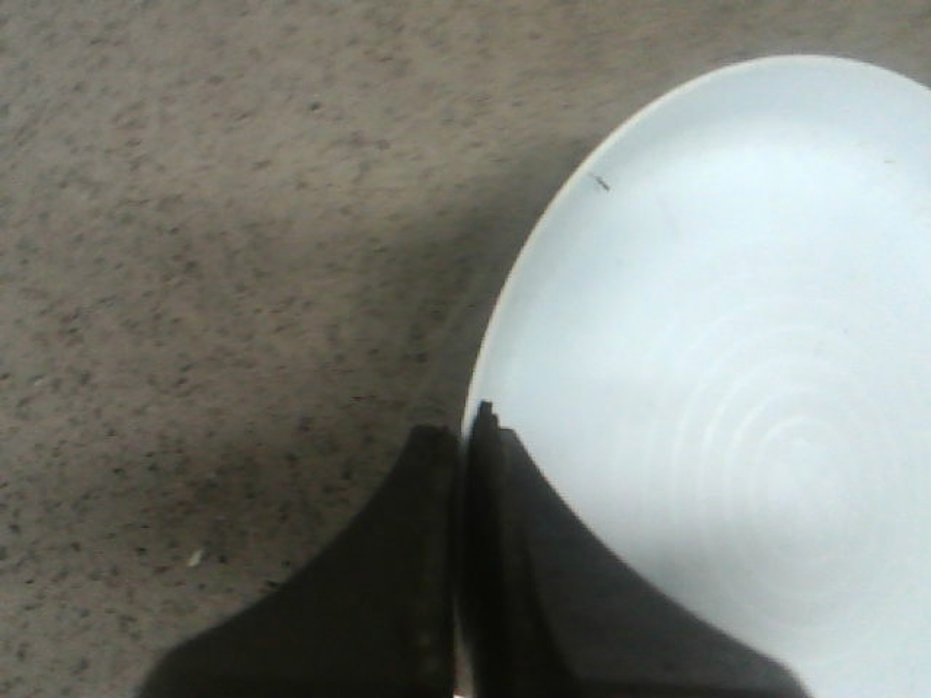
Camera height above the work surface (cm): 20
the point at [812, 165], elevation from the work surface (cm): 6
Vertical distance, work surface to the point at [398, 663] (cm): 14
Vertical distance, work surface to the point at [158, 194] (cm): 0
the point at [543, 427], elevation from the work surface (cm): 6
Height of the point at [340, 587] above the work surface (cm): 13
